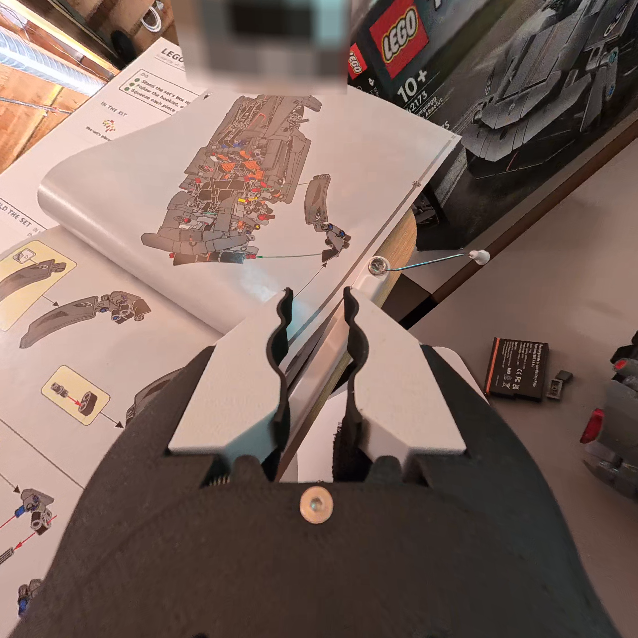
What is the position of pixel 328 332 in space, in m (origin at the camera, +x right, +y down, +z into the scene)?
(0.005, 0.008, 0.149)

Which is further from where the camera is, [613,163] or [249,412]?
[613,163]

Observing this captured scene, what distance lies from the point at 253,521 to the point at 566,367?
274 millimetres

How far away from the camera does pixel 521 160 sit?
12.12 inches

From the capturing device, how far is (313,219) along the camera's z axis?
0.178 metres

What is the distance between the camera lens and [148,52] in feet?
0.811

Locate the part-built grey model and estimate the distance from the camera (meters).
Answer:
(618, 414), 0.111 meters

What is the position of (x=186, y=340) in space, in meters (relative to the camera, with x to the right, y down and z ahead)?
(-0.072, 0.012, 0.146)

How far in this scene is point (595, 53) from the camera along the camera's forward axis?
26.3 centimetres

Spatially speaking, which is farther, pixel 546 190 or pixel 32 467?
pixel 546 190

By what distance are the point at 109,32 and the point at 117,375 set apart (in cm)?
688.2

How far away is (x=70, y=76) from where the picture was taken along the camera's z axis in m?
2.953

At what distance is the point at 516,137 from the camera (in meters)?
0.291

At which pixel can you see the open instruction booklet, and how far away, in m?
(214, 152), 0.197 m

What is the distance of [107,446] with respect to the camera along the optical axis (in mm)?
125

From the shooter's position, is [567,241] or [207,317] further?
[567,241]

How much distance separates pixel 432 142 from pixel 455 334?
0.622 feet

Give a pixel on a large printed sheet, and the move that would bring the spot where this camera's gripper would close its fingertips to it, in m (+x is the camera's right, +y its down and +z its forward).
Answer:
(145, 89), offset (-0.151, -0.184, 0.081)

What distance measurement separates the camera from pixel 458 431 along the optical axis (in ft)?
0.216

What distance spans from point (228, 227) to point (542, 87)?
34.7cm

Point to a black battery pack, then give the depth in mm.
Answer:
(516,372), 229 mm
